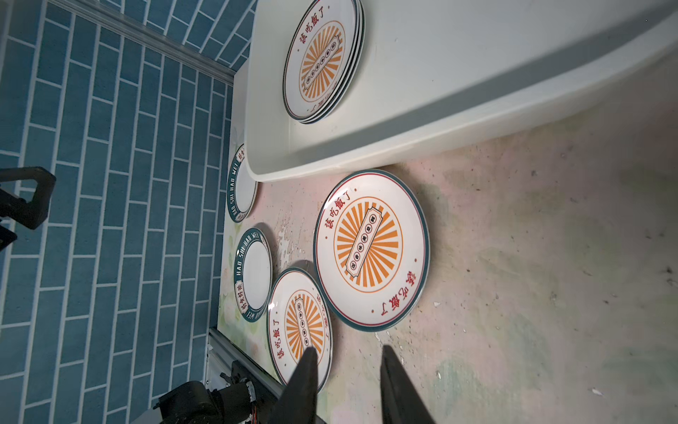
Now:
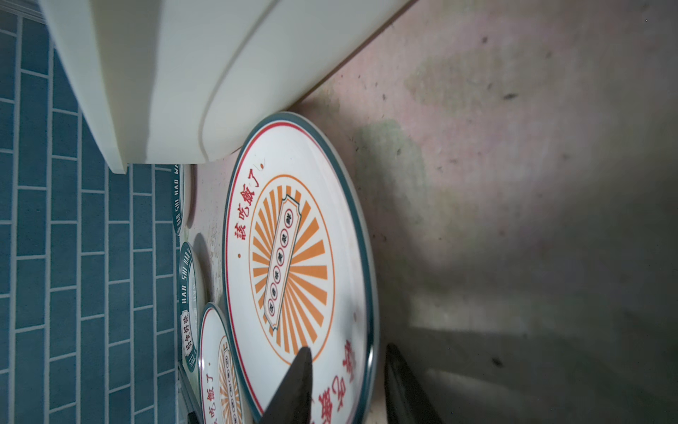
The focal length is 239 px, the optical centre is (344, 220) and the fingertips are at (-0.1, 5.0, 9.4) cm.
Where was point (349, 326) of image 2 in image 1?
[412, 265]
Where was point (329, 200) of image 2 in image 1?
[404, 212]
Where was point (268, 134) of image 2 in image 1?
[364, 176]
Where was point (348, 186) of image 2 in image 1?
[419, 206]
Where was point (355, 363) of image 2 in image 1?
[415, 278]
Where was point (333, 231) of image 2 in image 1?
[404, 226]
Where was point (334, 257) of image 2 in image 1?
[404, 237]
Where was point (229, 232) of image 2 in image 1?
[321, 223]
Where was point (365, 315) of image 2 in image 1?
[423, 259]
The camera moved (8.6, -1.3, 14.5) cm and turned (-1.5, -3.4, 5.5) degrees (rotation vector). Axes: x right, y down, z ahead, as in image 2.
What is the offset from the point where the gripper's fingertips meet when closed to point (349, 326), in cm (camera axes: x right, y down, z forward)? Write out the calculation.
Match in image 1: (412, 265)
Lens distortion: small
Without the rotation = (412, 265) rotated by (1.5, 3.4, -5.5) degrees = (431, 252)
Parallax in x = 431 - 349 = 82 px
Pixels from centre = 431 - 344 = 87 px
Depth = (focal length * move right - pixels from centre * move ahead) / parallax = (239 * 8.6 - 87 * 14.5) / 82 = (2055.4 - 1261.5) / 82 = 793.9 / 82 = 9.7 cm
Right of the camera ≈ 0.2 cm
Down from the camera ≈ 4.0 cm
Offset = (right, down, depth) - fingertips = (0.2, 4.0, 9.7) - (-0.1, 5.0, 9.4) = (0.3, -1.0, 0.3) cm
If I closed now, would that point be between the fingertips? maybe
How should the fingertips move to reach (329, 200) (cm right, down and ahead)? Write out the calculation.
Match in image 1: (404, 212)
Lens distortion: small
Without the rotation = (404, 212) rotated by (1.5, 3.4, -5.5) degrees = (418, 199)
Parallax in x = 418 - 329 = 89 px
Pixels from centre = 418 - 344 = 74 px
Depth = (focal length * move right - pixels from centre * move ahead) / parallax = (239 * 8.6 - 74 * 14.5) / 89 = (2055.4 - 1073) / 89 = 982.4 / 89 = 11.0 cm
Right of the camera = (x - centre x) * depth / focal length = (329 - 344) * 11.0 / 239 = -0.7 cm
Down from the camera = (y - centre y) * depth / focal length = (200 - 220) * 11.0 / 239 = -0.9 cm
Offset = (right, down, depth) - fingertips = (-0.7, -0.9, 11.0) - (-0.1, 5.0, 9.4) = (-0.6, -5.9, 1.6) cm
If I closed now, would that point be between the fingertips? no
